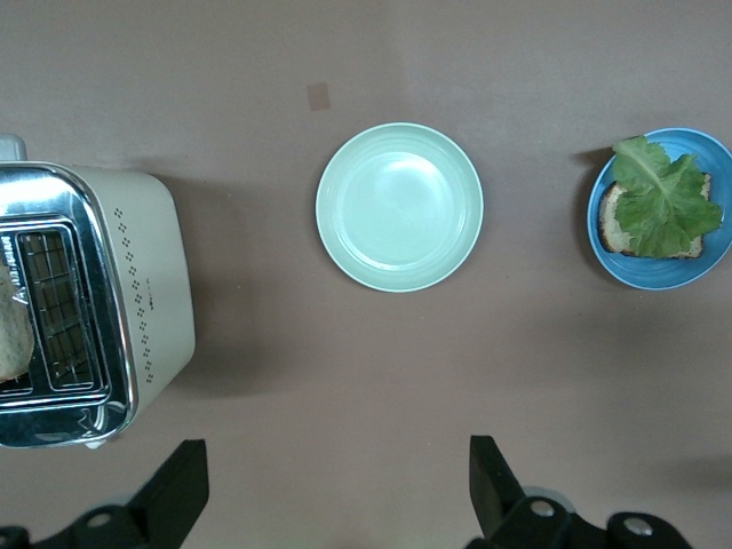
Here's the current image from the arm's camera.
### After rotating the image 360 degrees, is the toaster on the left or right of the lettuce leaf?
left

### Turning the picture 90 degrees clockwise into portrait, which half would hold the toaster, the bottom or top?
top

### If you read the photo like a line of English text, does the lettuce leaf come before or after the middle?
after

